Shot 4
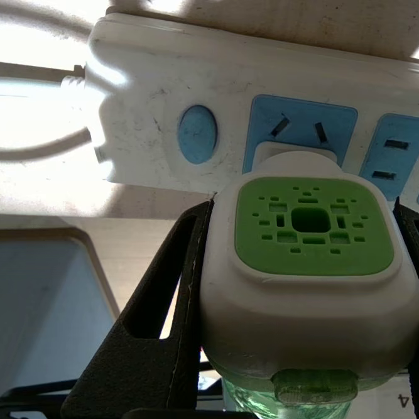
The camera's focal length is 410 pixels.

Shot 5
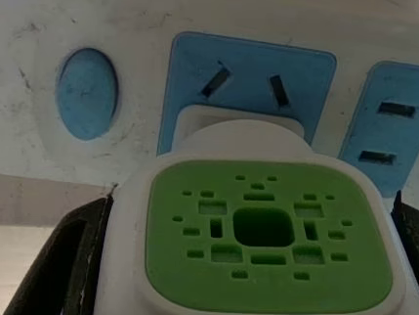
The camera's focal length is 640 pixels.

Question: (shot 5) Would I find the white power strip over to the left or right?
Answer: right

